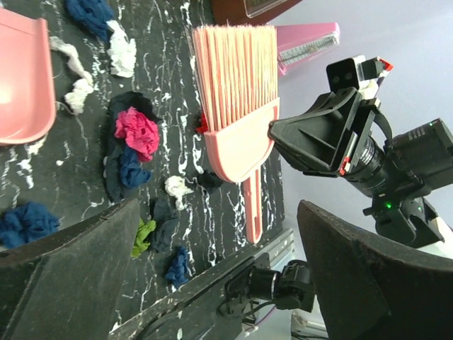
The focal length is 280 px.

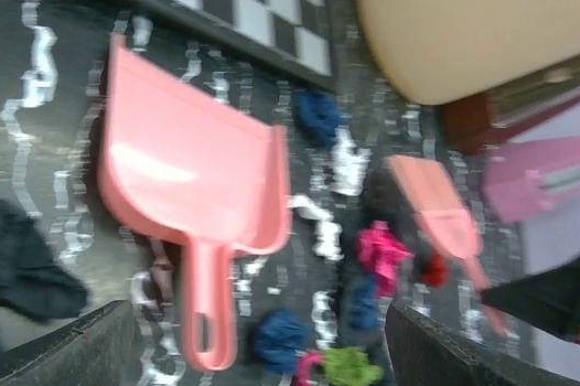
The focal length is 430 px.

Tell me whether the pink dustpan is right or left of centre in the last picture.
left

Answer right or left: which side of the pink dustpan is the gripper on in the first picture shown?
right

